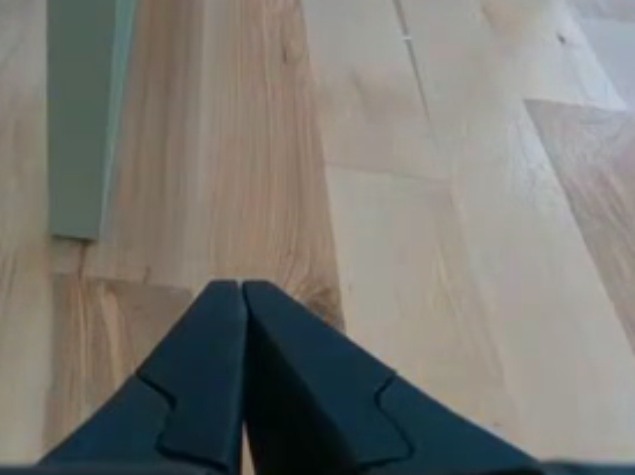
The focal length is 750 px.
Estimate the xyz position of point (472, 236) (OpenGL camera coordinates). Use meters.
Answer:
(0.051, 0.001, -0.269)

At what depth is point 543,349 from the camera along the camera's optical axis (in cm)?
24.5

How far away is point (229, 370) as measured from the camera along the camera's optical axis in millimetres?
77

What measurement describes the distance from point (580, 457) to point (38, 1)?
255 mm

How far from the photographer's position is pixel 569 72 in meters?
0.355

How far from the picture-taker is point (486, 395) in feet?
0.745

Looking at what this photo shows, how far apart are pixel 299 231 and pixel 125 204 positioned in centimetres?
5.7

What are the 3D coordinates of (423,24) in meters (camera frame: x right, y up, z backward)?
(0.047, 0.098, -0.352)

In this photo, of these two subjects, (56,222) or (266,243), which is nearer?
(56,222)

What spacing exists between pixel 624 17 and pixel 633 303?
0.636 ft

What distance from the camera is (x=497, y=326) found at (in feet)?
0.804

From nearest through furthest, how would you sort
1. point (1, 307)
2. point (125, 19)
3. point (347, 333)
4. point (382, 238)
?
1. point (1, 307)
2. point (347, 333)
3. point (382, 238)
4. point (125, 19)

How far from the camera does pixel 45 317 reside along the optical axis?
0.662 ft

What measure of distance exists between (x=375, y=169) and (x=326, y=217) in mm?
34

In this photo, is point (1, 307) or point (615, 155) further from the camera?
point (615, 155)

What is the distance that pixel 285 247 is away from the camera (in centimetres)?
24.3

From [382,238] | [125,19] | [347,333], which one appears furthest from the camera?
[125,19]

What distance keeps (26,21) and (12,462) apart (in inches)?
7.27

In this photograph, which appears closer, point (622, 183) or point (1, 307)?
point (1, 307)

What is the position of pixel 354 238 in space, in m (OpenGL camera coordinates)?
(0.011, 0.000, -0.253)

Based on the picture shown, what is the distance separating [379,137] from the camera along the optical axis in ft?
0.955

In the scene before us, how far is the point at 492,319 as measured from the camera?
9.72 inches
